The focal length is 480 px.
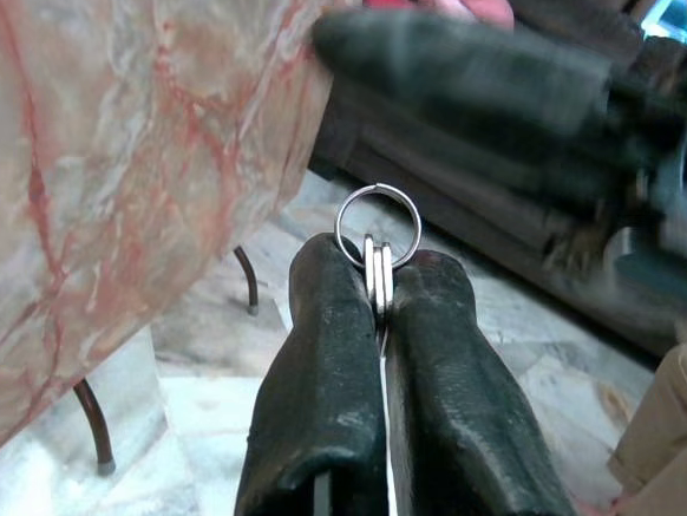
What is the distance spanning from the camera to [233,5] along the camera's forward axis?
537 millimetres

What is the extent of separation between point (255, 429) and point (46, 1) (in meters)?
0.39

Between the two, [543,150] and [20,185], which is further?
[20,185]

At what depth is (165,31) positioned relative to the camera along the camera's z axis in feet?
1.49

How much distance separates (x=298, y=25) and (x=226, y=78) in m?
0.20

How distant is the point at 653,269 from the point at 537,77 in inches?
1.90

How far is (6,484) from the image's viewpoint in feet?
2.30

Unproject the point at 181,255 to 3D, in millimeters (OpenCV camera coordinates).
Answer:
(-249, -3, 713)

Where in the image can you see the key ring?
(378, 223)

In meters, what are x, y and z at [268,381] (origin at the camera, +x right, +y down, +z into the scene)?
(-0.011, 0.017, 0.066)

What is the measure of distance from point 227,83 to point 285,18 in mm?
151

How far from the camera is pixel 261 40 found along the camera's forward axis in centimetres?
64.0

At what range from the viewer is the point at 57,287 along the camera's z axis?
1.581 ft

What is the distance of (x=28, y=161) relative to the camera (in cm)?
37.7

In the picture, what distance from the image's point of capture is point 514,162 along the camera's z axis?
4.40 inches

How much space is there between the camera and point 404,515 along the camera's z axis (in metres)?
0.06

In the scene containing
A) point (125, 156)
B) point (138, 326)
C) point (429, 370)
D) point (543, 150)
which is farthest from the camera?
point (138, 326)

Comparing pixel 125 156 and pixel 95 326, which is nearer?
pixel 125 156
